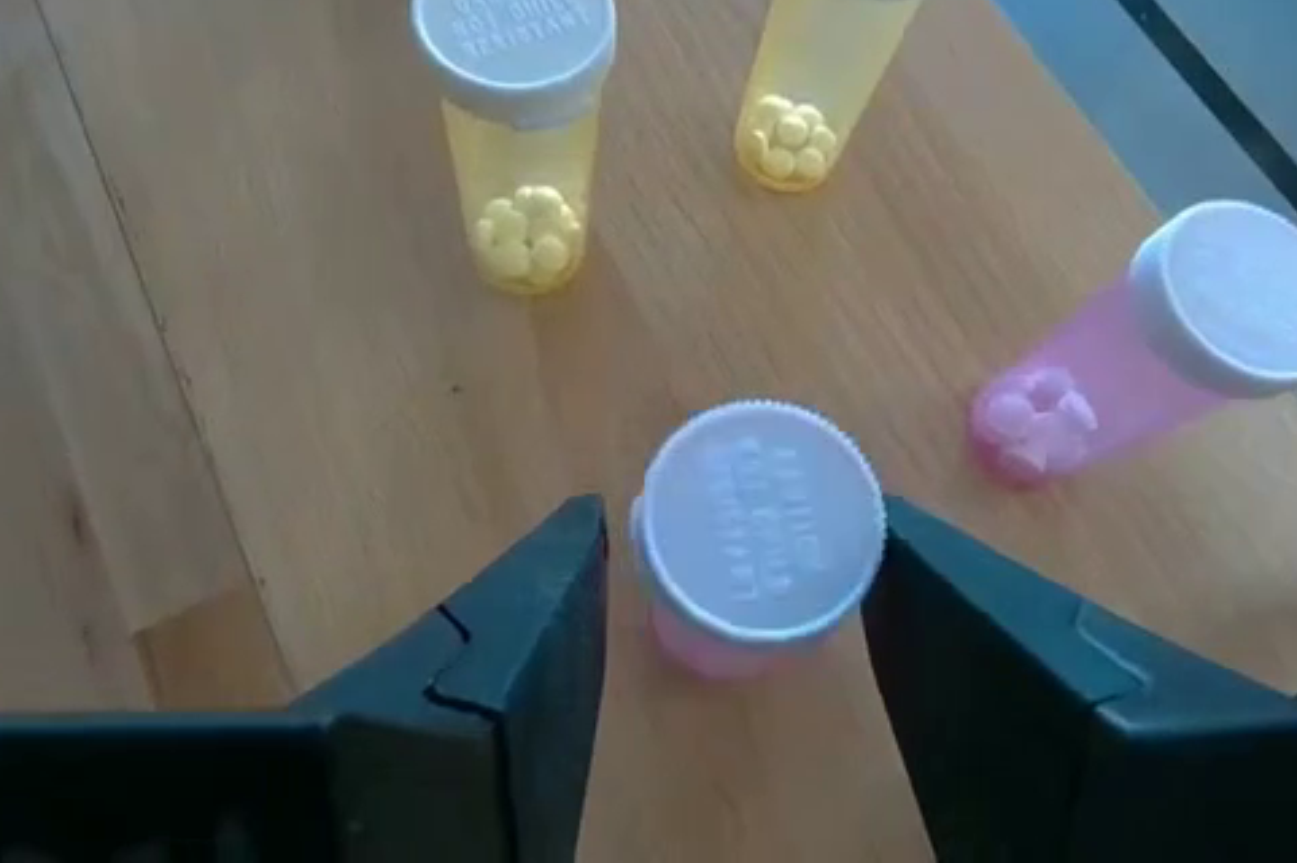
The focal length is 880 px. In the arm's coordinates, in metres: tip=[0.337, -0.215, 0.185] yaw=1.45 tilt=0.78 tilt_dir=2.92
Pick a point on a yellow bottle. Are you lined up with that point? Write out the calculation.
Yellow bottle: pixel (510, 1)
Going straight down, the gripper lands at: (746, 525)
Gap right in the picture ~ -0.033 m
Gap up in the picture ~ 0.062 m
Picture right, in the arm's axes = (cos(yaw), sin(yaw)) = (cos(1.45), sin(1.45)) = (0.121, 0.993)
Picture up, in the arm's axes = (-sin(yaw), cos(yaw)) = (-0.993, 0.121)
Move = gap right * picture right + gap up * picture up = -0.033 * (0.121, 0.993) + 0.062 * (-0.993, 0.121) = (-0.066, -0.025) m
New position = tip + move = (0.337, -0.215) + (-0.066, -0.025) = (0.271, -0.240) m
Distance to move = sqrt((-0.066)**2 + (-0.025)**2) = 0.071 m
Lined up (within 0.02 m)? 0.071 >= 0.02, so no
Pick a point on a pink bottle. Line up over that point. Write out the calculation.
Pink bottle: pixel (1217, 327)
Going straight down, the gripper lands at: (746, 525)
Gap right in the picture ~ 0.059 m
Gap up in the picture ~ 0.023 m
Picture right, in the arm's axes = (cos(yaw), sin(yaw)) = (cos(1.45), sin(1.45)) = (0.121, 0.993)
Picture up, in the arm's axes = (-sin(yaw), cos(yaw)) = (-0.993, 0.121)
Move = gap right * picture right + gap up * picture up = 0.059 * (0.121, 0.993) + 0.023 * (-0.993, 0.121) = (-0.016, 0.061) m
New position = tip + move = (0.337, -0.215) + (-0.016, 0.061) = (0.321, -0.154) m
Distance to move = sqrt((-0.016)**2 + 0.061**2) = 0.063 m
Lined up already (within 0.02 m)? 0.063 >= 0.02, so no
